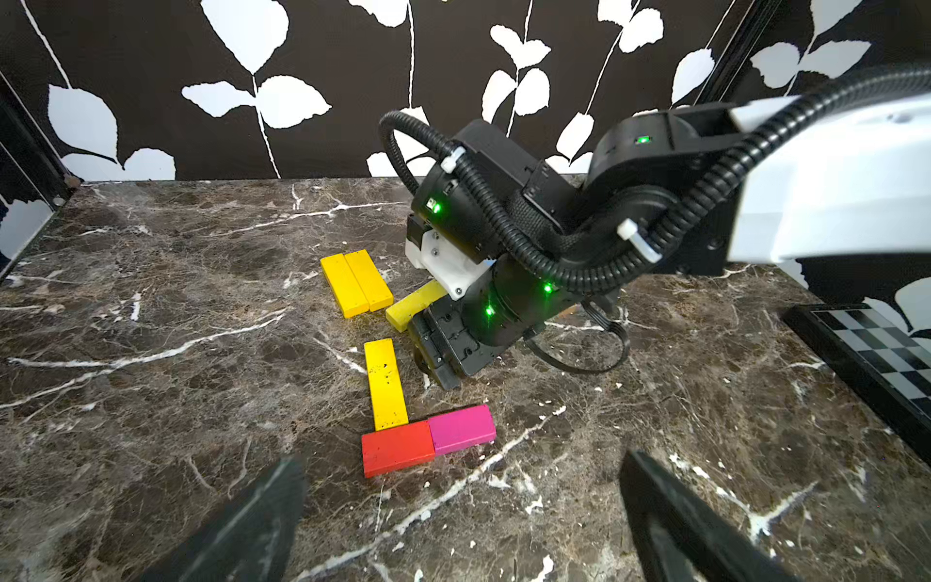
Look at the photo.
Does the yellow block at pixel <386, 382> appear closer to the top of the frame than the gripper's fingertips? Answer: Yes.
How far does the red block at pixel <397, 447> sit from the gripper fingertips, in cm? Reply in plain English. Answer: 20.9 centimetres.
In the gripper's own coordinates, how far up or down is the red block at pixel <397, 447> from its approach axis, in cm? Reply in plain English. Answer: The gripper's vertical error to the red block at pixel <397, 447>, expressed in its own frame, is 15.7 centimetres down.
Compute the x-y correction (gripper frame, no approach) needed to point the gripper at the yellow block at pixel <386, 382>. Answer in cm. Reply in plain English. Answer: Move the gripper 6.9 centimetres left and 13.8 centimetres down.
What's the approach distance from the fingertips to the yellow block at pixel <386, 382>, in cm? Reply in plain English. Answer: About 18.2 centimetres.
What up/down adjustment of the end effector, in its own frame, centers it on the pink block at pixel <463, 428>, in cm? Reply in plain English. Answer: The gripper's vertical error to the pink block at pixel <463, 428>, expressed in its own frame, is 16.0 centimetres down.
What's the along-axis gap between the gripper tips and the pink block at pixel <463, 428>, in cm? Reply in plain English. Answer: That'd be 14.8 centimetres.
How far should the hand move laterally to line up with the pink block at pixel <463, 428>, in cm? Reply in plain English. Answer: 0.6 centimetres right or so.
